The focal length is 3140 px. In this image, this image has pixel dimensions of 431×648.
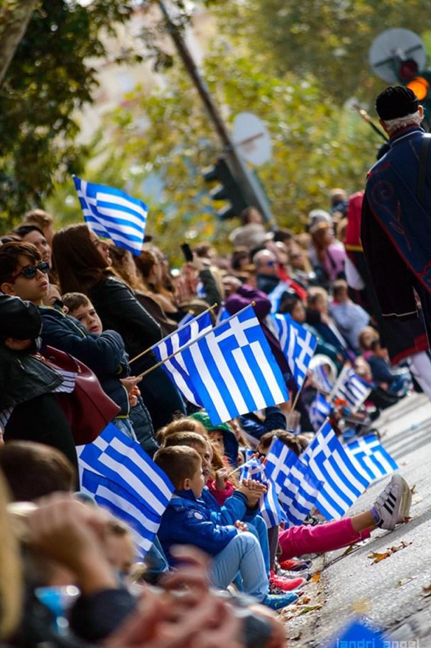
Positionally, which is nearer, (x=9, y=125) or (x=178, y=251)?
(x=9, y=125)

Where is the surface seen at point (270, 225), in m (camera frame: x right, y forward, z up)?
(0.84, 48.28, 1.52)

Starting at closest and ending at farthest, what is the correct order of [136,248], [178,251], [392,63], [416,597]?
[416,597] < [136,248] < [392,63] < [178,251]

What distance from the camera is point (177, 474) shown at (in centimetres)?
1414

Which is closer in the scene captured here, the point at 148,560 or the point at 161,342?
the point at 148,560

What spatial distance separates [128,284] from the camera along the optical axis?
1955cm

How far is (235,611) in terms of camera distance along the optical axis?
7.74 m

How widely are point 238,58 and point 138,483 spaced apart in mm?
57728

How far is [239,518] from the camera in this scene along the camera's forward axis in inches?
567

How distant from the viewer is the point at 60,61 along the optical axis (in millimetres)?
33159

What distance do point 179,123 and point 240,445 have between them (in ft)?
169

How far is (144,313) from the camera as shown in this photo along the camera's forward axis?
17.3m

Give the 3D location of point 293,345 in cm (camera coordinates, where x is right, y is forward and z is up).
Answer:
(58, 2322, -16)

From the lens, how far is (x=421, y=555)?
44.2 ft

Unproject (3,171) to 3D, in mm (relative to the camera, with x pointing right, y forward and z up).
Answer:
(-2487, 36752, 1781)

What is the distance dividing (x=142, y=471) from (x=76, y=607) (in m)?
6.55

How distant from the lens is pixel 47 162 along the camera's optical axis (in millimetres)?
36221

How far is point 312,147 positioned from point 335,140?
2.04 meters

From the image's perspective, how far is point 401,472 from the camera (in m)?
20.8

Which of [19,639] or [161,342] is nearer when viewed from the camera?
[19,639]

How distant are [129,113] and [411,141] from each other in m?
55.5

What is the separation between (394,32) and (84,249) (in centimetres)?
1391

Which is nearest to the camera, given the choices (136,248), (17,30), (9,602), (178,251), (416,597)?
(9,602)
